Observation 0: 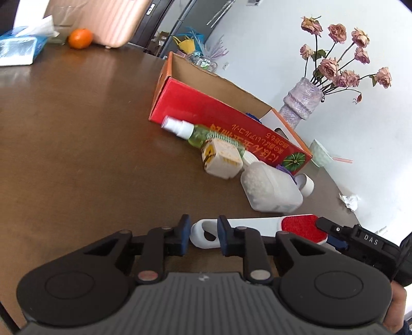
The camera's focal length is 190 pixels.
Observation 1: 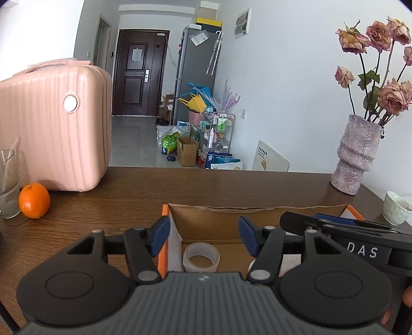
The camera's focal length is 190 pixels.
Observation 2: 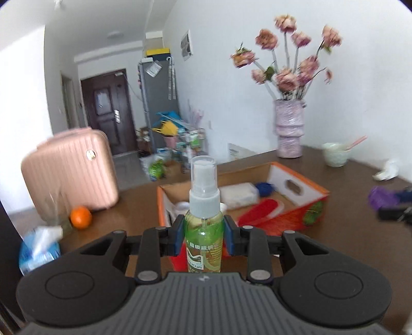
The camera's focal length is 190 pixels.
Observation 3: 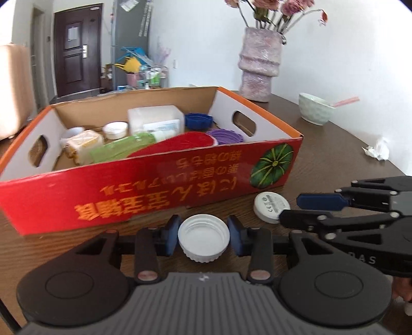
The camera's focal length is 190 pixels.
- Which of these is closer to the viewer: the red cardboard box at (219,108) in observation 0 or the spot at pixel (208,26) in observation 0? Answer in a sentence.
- The red cardboard box at (219,108) in observation 0 is closer to the camera.
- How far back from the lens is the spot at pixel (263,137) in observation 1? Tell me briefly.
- Looks like 1435 mm.
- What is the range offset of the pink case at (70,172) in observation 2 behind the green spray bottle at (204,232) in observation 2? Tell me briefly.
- About 322 mm further away.
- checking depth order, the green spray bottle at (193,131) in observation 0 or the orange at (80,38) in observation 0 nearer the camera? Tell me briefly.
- The green spray bottle, it seems.
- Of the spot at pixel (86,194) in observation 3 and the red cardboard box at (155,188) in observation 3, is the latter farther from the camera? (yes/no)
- Yes
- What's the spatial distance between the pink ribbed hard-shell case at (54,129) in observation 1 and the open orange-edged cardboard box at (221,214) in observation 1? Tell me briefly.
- Close to 297 mm.
